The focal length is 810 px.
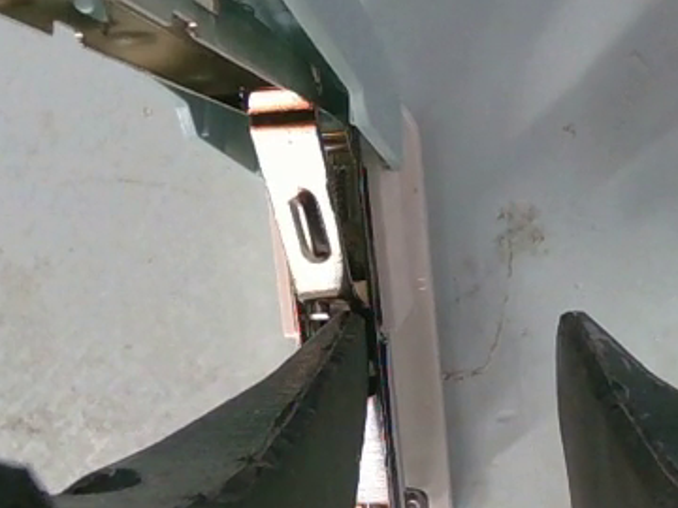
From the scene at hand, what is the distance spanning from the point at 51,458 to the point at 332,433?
115mm

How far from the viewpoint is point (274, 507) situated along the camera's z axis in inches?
3.23

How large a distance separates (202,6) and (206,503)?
0.046 metres

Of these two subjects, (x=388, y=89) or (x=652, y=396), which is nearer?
(x=652, y=396)

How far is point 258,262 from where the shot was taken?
7.15 inches

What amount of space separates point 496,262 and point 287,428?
87mm

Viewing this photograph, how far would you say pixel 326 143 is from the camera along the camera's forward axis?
0.411 ft

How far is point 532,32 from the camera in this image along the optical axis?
15.7cm

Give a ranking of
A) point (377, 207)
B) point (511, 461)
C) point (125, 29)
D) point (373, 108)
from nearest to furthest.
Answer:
point (125, 29) < point (373, 108) < point (377, 207) < point (511, 461)

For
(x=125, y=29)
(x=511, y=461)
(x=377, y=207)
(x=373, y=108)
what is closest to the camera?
(x=125, y=29)

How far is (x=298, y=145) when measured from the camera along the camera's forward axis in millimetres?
122

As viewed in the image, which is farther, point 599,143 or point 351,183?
point 599,143

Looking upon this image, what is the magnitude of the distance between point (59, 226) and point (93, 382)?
0.121ft

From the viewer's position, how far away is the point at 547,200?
16.3 cm

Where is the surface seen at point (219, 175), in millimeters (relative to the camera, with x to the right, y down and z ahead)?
(-25, -17, 179)

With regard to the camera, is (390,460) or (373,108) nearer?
(373,108)

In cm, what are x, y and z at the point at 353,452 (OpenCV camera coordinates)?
(0.3, 3.2, 13.3)

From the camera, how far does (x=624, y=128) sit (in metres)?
0.157

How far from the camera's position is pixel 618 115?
0.512ft

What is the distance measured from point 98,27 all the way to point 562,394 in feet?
0.306

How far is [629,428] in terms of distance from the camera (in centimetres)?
8.6

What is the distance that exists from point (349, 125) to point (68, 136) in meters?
0.088

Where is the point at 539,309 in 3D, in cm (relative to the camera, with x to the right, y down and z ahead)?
(4.3, 1.2, 16.9)
